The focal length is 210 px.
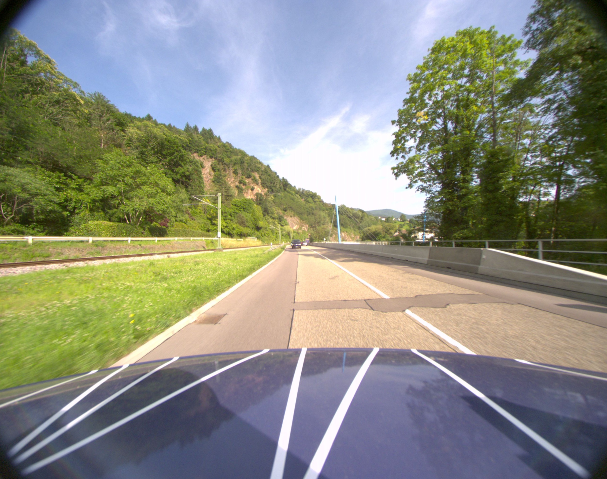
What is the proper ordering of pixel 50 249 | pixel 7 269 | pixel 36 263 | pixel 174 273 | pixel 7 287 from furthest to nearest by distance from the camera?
1. pixel 50 249
2. pixel 36 263
3. pixel 7 269
4. pixel 174 273
5. pixel 7 287

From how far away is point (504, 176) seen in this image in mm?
11280

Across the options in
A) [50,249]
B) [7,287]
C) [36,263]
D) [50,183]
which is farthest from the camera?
[50,183]

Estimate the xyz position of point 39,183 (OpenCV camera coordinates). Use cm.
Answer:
(-2586, -573, 2079)

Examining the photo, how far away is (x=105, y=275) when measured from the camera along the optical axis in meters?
8.57

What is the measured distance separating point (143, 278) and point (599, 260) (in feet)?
56.3

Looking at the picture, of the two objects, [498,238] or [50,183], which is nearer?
[498,238]

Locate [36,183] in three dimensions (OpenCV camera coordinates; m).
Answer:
(-25.94, -5.62, 20.61)

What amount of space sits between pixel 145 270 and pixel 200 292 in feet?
19.2

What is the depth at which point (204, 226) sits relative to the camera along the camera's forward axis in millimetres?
53787

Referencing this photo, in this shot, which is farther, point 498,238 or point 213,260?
point 213,260

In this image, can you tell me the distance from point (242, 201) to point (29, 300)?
76.1m

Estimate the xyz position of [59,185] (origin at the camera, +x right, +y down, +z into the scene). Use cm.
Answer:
(-2733, -630, 2376)

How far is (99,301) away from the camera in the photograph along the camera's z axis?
540cm

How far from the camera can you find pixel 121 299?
17.7 feet

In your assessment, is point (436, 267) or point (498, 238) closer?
point (436, 267)

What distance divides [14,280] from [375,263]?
16504 millimetres

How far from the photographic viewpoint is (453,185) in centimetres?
1784

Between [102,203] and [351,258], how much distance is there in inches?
1604

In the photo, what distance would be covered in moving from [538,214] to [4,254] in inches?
1377

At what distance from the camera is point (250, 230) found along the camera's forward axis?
73659 mm

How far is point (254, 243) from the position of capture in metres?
64.4

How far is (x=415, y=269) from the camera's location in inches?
423
